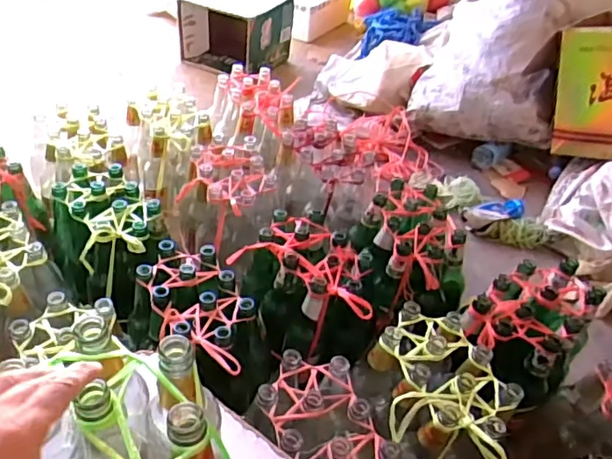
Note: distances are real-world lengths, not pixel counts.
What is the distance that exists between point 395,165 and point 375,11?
2.179 feet

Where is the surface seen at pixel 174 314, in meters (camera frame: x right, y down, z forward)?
(-0.188, 0.121, 0.773)

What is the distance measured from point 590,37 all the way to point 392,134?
1.545ft

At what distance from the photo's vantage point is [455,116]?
4.836 feet

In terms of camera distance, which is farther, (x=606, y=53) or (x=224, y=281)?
(x=606, y=53)

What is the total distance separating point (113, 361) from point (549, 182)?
1.246m

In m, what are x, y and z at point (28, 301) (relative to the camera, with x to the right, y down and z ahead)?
(-0.417, 0.109, 0.803)

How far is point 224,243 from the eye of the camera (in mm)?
1040

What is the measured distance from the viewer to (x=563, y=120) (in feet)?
4.472

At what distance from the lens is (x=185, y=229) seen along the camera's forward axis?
1.124 metres

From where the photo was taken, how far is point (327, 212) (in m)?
1.129

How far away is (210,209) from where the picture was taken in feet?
3.366

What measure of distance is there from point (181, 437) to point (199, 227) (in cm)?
71.7

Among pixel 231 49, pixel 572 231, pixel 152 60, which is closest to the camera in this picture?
pixel 572 231

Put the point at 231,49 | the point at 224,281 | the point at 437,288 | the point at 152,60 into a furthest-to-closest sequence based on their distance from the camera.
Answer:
the point at 152,60
the point at 231,49
the point at 437,288
the point at 224,281

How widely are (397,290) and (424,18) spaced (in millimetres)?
1174

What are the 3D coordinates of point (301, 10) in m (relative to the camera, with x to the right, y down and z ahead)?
(-0.022, -0.726, 1.938)

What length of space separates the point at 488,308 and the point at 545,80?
76.8cm

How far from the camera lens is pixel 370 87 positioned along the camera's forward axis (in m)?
1.588

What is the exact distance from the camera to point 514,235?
127.1 centimetres

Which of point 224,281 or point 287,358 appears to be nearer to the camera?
point 287,358

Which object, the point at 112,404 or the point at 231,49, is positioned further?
the point at 231,49

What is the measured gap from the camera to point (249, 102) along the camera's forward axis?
123.2cm
